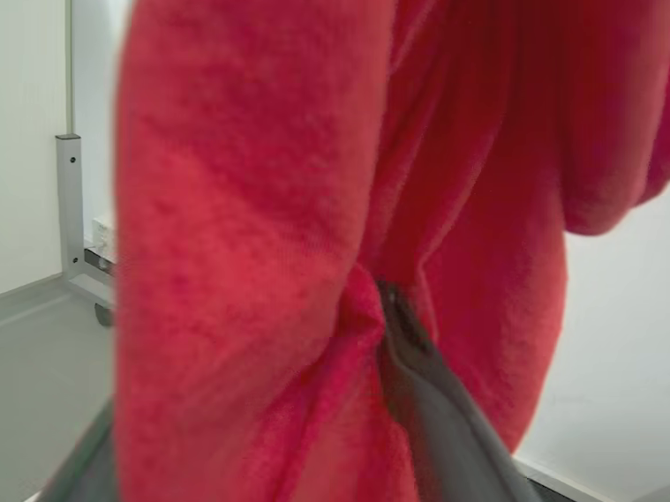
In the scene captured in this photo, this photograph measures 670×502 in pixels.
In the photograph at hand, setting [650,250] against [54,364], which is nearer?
[650,250]

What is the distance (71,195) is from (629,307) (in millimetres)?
965

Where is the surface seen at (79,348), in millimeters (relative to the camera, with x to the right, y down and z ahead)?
(-509, 194, 810)

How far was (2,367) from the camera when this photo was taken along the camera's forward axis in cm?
72.2

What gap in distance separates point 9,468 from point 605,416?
2.884ft

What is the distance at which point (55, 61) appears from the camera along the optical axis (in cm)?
72.8

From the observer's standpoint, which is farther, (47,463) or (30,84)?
(30,84)

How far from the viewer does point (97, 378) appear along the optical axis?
0.750 meters

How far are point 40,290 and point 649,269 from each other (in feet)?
3.452

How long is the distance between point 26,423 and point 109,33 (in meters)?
0.745

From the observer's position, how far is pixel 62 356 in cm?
78.2

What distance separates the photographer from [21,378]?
0.713 meters

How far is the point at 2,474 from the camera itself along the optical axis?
54.8cm

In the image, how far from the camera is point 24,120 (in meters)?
0.711

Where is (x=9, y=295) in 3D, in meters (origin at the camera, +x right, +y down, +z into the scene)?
(-0.634, 0.085, 0.780)

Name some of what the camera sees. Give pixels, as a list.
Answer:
- clothing (266, 177)

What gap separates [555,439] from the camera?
0.706m
